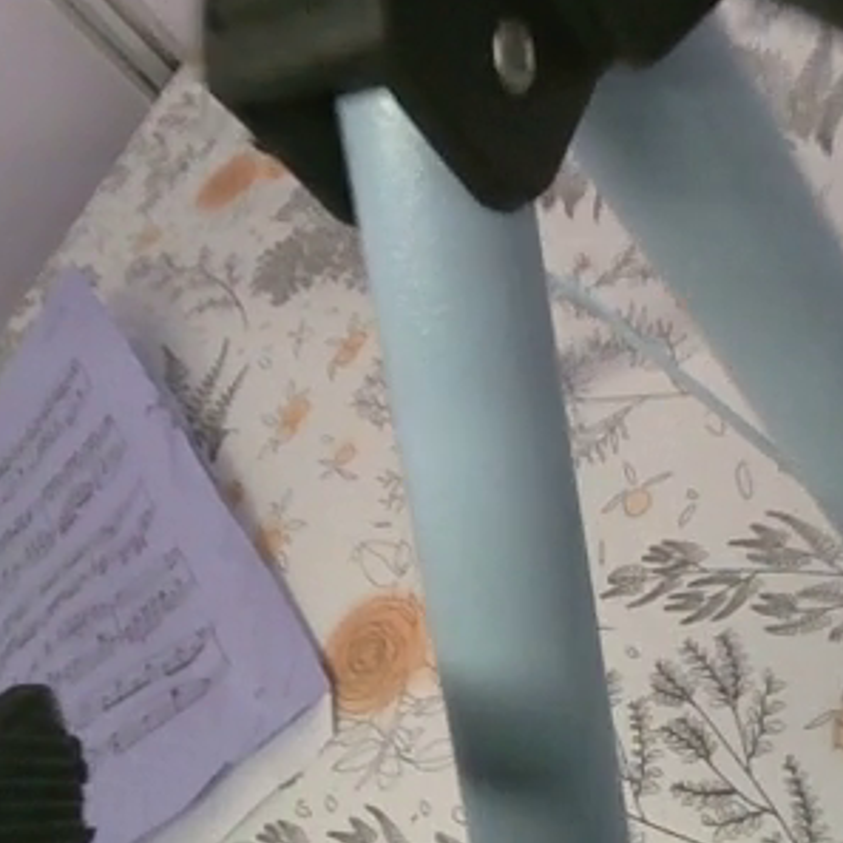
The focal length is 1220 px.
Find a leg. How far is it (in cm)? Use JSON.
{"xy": [452, 256], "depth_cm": 8.4}
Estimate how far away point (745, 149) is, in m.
0.122
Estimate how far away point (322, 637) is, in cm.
40.1
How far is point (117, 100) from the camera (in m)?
0.785
